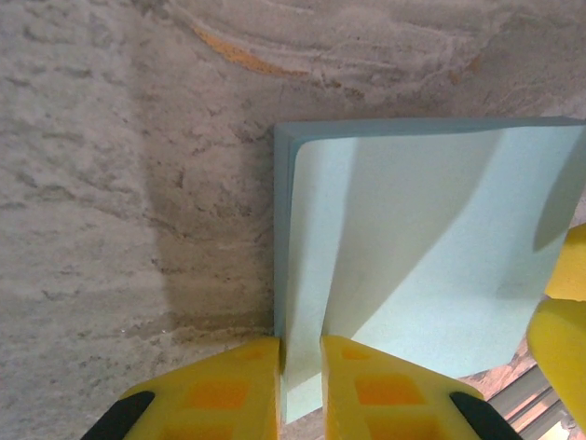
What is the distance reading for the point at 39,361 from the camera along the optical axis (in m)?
0.067

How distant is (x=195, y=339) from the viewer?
84 millimetres

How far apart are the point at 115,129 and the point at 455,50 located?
8.1 cm

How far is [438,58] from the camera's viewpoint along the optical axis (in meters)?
0.089

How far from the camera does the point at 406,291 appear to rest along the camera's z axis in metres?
0.097

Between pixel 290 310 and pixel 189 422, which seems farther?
pixel 290 310

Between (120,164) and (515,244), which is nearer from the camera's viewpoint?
(120,164)

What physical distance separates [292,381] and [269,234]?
4.1cm

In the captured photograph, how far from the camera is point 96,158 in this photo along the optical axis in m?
0.060

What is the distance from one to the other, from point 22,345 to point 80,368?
1.2 cm

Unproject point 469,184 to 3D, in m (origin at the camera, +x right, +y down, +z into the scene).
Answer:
(0.041, -0.008, 0.085)

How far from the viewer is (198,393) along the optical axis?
2.57 inches

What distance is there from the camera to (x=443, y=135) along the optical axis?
76 mm

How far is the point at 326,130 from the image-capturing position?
0.071 metres

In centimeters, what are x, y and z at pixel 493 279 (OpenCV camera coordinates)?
(6.1, 1.8, 11.1)

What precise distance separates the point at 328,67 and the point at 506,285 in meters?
0.090

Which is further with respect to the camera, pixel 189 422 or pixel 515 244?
pixel 515 244

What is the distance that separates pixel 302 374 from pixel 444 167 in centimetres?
6.2

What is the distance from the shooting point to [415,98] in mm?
90

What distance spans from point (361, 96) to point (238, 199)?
0.119 ft

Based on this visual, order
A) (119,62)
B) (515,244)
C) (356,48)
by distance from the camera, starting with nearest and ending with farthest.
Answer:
(119,62) < (356,48) < (515,244)

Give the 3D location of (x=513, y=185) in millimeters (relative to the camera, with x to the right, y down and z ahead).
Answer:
(56, -9, 92)

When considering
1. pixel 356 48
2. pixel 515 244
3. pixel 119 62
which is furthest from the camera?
pixel 515 244
